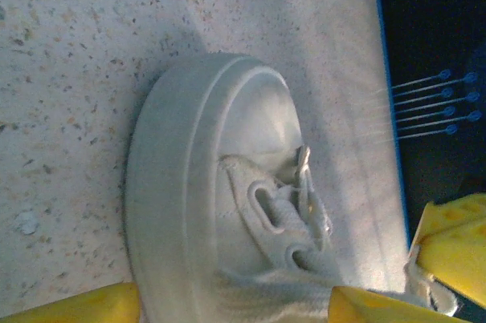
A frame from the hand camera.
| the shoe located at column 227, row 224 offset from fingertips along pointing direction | 3.4 cm |
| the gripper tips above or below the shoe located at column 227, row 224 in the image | below |
